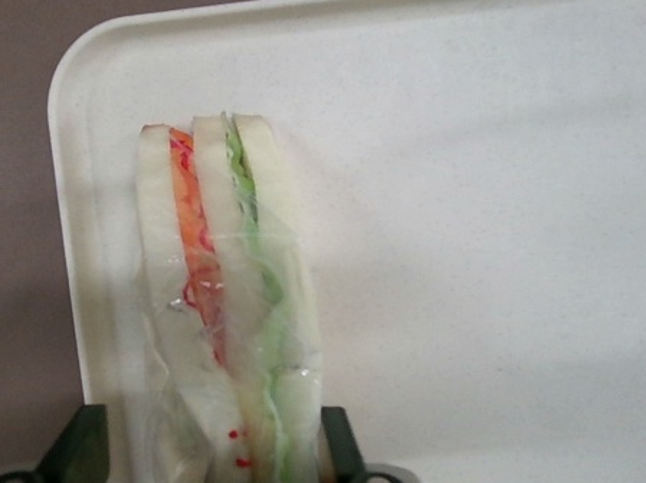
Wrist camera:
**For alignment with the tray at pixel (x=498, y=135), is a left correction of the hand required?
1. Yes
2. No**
2. No

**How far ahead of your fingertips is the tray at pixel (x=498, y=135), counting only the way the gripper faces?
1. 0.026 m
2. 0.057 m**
2. 0.057 m

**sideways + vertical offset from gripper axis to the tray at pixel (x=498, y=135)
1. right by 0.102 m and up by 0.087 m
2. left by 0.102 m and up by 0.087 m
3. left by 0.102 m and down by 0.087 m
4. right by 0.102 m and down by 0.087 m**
1. right by 0.102 m and up by 0.087 m

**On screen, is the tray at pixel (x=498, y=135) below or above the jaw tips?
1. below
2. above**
2. above

